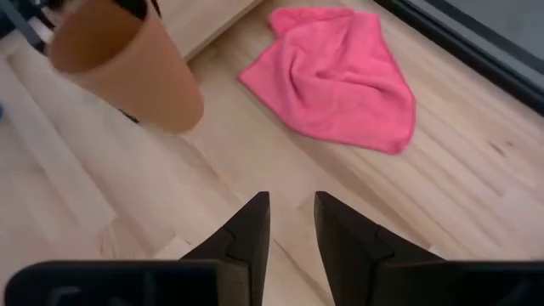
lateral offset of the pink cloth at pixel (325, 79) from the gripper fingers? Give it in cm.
right: 6.9 cm
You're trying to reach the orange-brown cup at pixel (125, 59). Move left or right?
left
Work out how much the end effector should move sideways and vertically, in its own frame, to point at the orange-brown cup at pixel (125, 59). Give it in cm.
left: 10.7 cm / up: 5.2 cm
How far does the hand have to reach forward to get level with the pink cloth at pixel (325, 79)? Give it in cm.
about 31.5 cm
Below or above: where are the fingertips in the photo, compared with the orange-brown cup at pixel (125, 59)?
below
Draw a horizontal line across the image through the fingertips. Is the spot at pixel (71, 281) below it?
yes
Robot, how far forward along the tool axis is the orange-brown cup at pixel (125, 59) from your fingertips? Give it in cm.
about 9.8 cm
